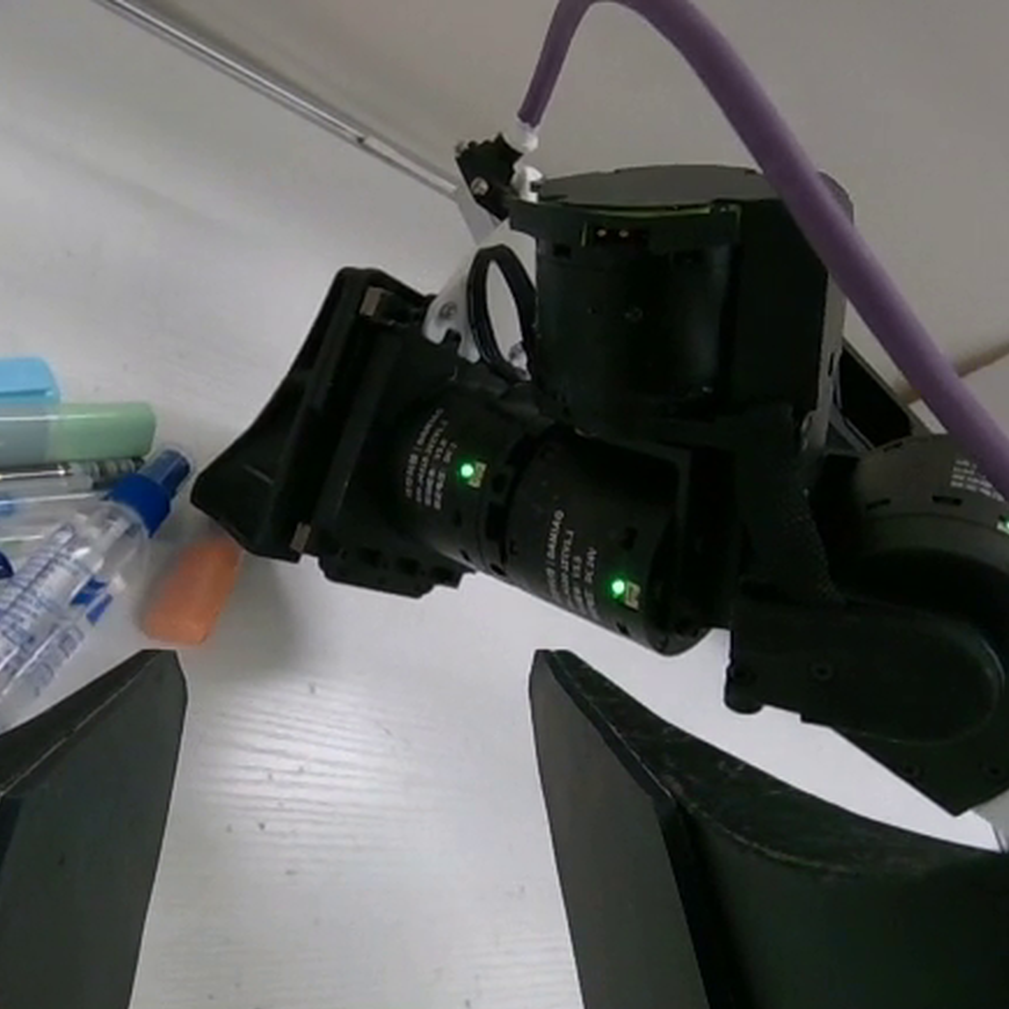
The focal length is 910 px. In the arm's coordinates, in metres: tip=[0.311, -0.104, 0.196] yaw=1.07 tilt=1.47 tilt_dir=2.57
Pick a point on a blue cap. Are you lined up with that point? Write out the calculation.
Blue cap: pixel (147, 492)
Where the gripper would land, going straight down: (26, 888)
Error right in the picture ≈ 0.009 m
Error up in the picture ≈ 0.140 m
Picture right, in the arm's axes = (cos(yaw), sin(yaw)) = (cos(1.07), sin(1.07)) = (0.480, 0.877)
Picture up, in the arm's axes = (-sin(yaw), cos(yaw)) = (-0.877, 0.480)
Move = error right × picture right + error up × picture up = 0.009 × (0.480, 0.877) + 0.140 × (-0.877, 0.480) = (-0.118, 0.075) m
New position = tip + move = (0.311, -0.104) + (-0.118, 0.075) = (0.193, -0.029) m
Distance to move = √((-0.118)² + 0.075²) = 0.140 m
Lined up (within 0.02 m)? 0.140 ≥ 0.02, so no
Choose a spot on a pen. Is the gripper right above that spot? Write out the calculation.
Pen: pixel (70, 476)
Where the gripper would land, going straight down: (26, 888)
Error right in the picture ≈ -0.017 m, after correcting for the viewing angle (in raw pixels, the point is right of the landing spot)
Error up in the picture ≈ 0.145 m
Picture right, in the arm's axes = (cos(yaw), sin(yaw)) = (cos(1.07), sin(1.07)) = (0.480, 0.877)
Picture up, in the arm's axes = (-sin(yaw), cos(yaw)) = (-0.877, 0.480)
Move = error right × picture right + error up × picture up = -0.017 × (0.480, 0.877) + 0.145 × (-0.877, 0.480) = (-0.135, 0.055) m
New position = tip + move = (0.311, -0.104) + (-0.135, 0.055) = (0.176, -0.049) m
Distance to move = √((-0.135)² + 0.055²) = 0.146 m
Lined up (within 0.02 m)? 0.146 ≥ 0.02, so no
